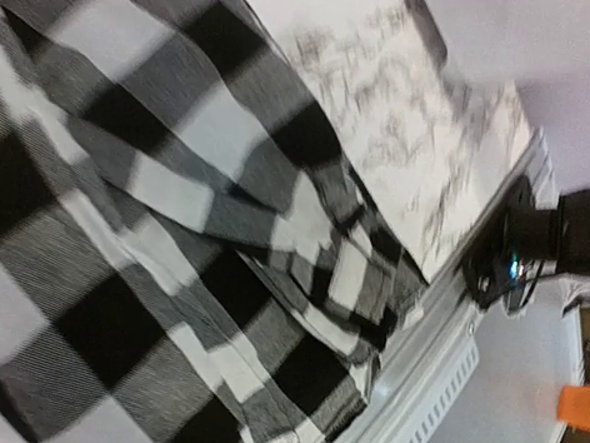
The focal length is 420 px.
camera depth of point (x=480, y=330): 40.1 centimeters
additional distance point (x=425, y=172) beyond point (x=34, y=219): 19.6 centimeters
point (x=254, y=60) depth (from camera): 21.5 centimeters
